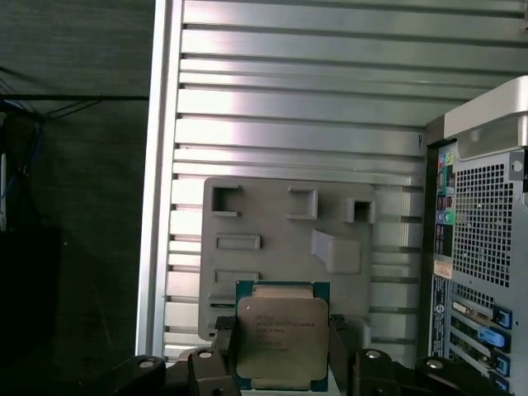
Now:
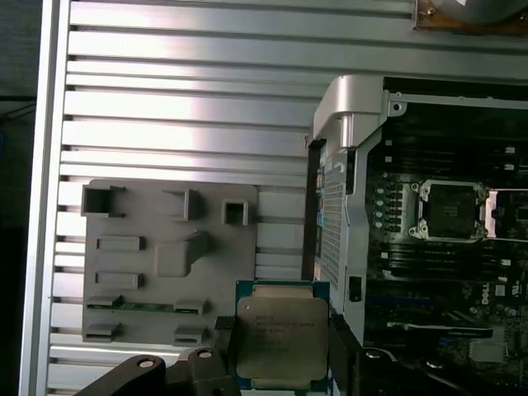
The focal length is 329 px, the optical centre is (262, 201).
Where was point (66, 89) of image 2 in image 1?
[179, 87]
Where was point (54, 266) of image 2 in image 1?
[168, 265]
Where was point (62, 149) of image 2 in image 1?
[175, 147]
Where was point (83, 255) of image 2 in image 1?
[199, 254]
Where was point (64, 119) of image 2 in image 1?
[177, 117]
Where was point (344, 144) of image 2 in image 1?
[523, 143]
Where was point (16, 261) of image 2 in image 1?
[55, 261]
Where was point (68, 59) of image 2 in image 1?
[180, 58]
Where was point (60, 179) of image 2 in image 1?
[173, 177]
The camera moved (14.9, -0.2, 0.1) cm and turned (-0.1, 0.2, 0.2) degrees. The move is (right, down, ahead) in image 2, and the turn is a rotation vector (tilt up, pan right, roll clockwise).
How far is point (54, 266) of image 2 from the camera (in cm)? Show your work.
In image 1: (168, 265)
Lens distortion: small
Corrected for the turn = (168, 265) rotated by (0.1, -0.2, -0.2) degrees = (167, 265)
Disparity in x = 167 - 54 = 113 px
Pixels from centre = 167 - 262 = -95 px
Depth = (focal length * move right - pixels from centre * move ahead) / disparity = (329 * 14.9 - (-95) * 0.1) / 113 = (4902.1 - (-9.5)) / 113 = 4911.6 / 113 = 43.5 cm
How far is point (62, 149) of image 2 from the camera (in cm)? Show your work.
In image 1: (175, 147)
Lens distortion: small
Corrected for the turn = (175, 147) rotated by (0.1, -0.2, -0.2) degrees = (174, 147)
Disparity in x = 174 - 62 = 112 px
Pixels from centre = 174 - 262 = -88 px
Depth = (focal length * move right - pixels from centre * move ahead) / disparity = (329 * 14.9 - (-88) * 0.1) / 112 = (4902.1 - (-8.8)) / 112 = 4910.9 / 112 = 43.8 cm
